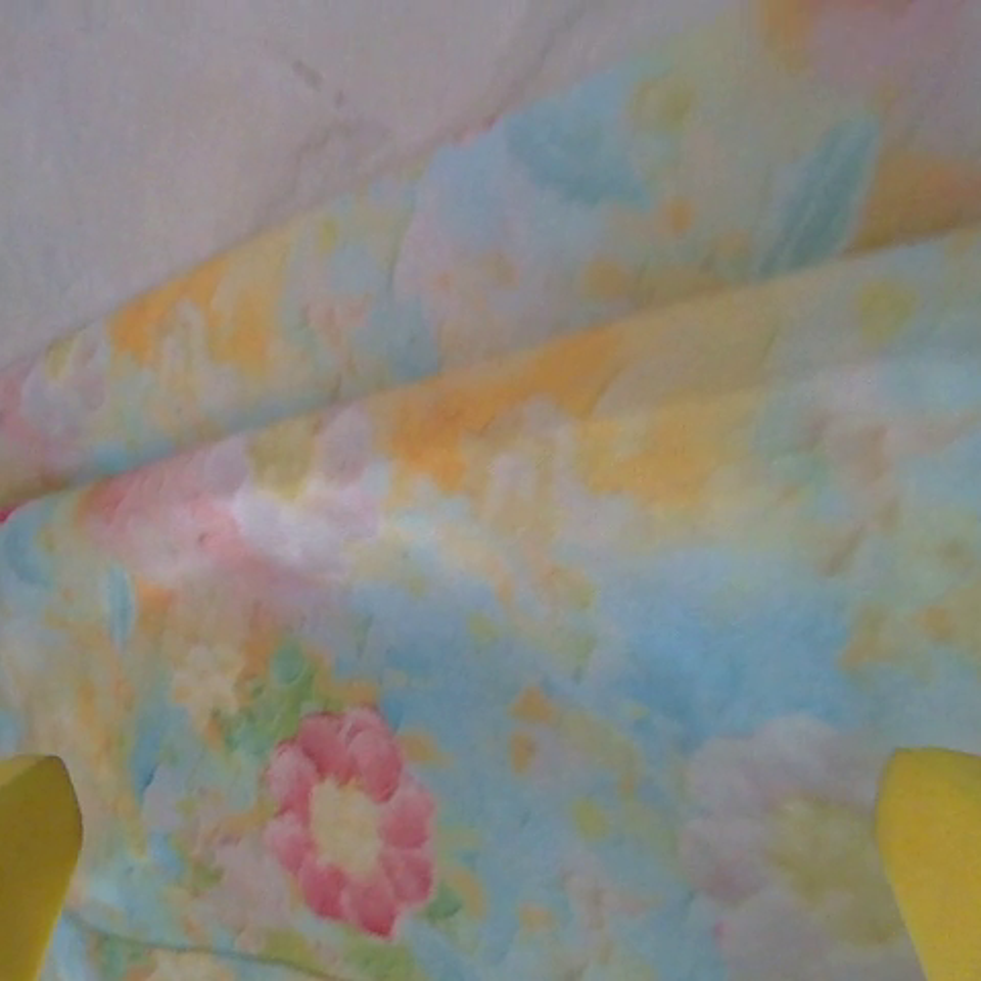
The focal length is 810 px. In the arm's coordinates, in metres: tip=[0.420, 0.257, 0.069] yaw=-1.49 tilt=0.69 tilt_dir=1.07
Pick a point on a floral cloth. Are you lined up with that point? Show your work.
Floral cloth: pixel (507, 665)
Going straight down, the gripper lands at: (647, 673)
Offset right in the picture ~ -0.027 m
Offset up in the picture ~ -0.003 m
Picture right, in the arm's axes = (cos(yaw), sin(yaw)) = (cos(-1.49), sin(-1.49)) = (0.081, -0.997)
Picture up, in the arm's axes = (-sin(yaw), cos(yaw)) = (0.997, 0.081)
Move = offset right * picture right + offset up * picture up = -0.027 * (0.081, -0.997) + (-0.003) * (0.997, 0.081) = (-0.005, 0.027) m
Target = tip + move = (0.420, 0.257) + (-0.005, 0.027) = (0.415, 0.284) m
Distance to move = sqrt((-0.005)**2 + 0.027**2) = 0.027 m
Lined up (within 0.02 m)? 0.027 >= 0.02, so no
